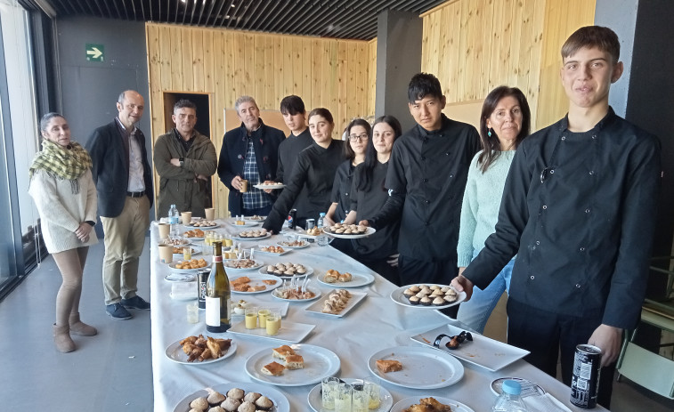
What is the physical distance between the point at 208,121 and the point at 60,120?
4568 mm

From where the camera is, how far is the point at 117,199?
3551mm

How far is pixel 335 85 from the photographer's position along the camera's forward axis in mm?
7957

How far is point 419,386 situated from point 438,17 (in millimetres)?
5808

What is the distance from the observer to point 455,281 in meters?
1.69

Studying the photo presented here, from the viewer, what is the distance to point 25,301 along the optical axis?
4070 millimetres

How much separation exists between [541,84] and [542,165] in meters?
3.33

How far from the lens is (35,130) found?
19.2ft

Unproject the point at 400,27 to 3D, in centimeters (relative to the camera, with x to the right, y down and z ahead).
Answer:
(88, -249, 606)

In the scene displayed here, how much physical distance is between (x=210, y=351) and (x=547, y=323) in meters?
1.14

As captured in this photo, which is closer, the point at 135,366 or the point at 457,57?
the point at 135,366

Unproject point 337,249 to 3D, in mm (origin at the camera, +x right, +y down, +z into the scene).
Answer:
(6, 284, 2834)

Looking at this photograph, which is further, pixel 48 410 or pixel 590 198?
pixel 48 410

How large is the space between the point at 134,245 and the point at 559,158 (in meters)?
3.47

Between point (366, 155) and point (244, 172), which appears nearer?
point (366, 155)

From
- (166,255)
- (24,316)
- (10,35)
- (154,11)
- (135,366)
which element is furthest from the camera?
(154,11)

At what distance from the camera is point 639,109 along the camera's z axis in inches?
93.7

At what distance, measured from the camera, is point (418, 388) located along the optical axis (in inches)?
45.0

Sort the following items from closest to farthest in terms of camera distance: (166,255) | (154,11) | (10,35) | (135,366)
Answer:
(166,255), (135,366), (10,35), (154,11)

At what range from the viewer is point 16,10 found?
5422 millimetres

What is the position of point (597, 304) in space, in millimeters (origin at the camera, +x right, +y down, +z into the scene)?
(867, 328, 1446)

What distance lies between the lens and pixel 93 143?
11.3ft

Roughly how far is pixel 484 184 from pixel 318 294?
0.95 meters
